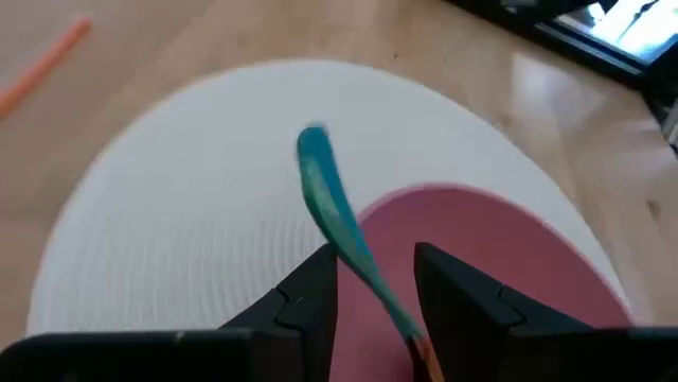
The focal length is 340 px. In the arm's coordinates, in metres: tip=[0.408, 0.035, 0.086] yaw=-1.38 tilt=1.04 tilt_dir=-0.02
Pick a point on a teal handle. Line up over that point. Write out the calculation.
Teal handle: at (331, 213)
Going straight down, the gripper lands at: (307, 330)
Error right in the picture ≈ -0.018 m (as if seen from straight overhead; perspective puts the point's pixel right of the landing spot)
Error up in the picture ≈ 0.006 m
Picture right, in the arm's axes = (cos(yaw), sin(yaw)) = (cos(-1.38), sin(-1.38)) = (0.190, -0.982)
Picture up, in the arm's axes = (-sin(yaw), cos(yaw)) = (0.982, 0.190)
Move = error right * picture right + error up * picture up = -0.018 * (0.190, -0.982) + 0.006 * (0.982, 0.190) = (0.002, 0.019) m
Target = tip + move = (0.408, 0.035) + (0.002, 0.019) = (0.410, 0.054) m
Length of the move = sqrt(0.002^2 + 0.019^2) = 0.019 m
Lined up to begin with (within 0.02 m)? 0.019 < 0.02, so yes
